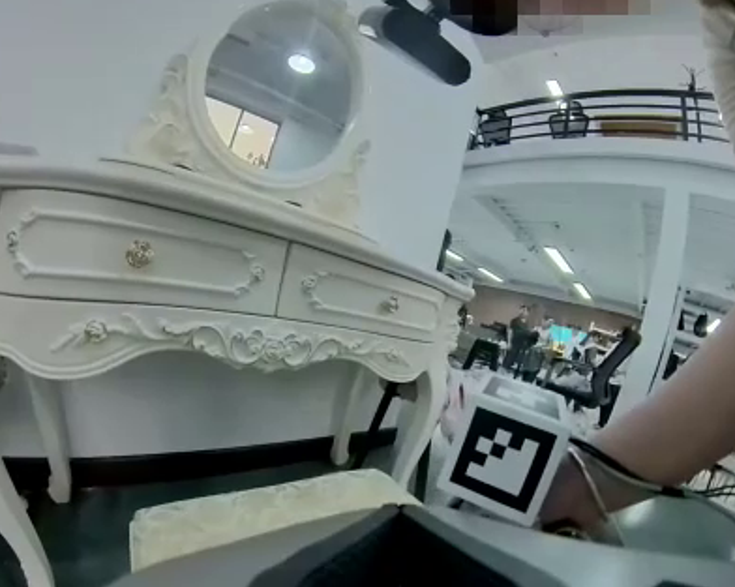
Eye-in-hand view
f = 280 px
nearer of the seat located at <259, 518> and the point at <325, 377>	the seat located at <259, 518>
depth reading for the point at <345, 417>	95.9 centimeters
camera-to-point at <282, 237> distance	42.6 centimeters
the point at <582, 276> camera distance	458.8 centimeters
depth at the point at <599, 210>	271.8 centimeters
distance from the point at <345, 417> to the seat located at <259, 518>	77.7 centimeters
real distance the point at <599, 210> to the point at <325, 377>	353.8 centimeters
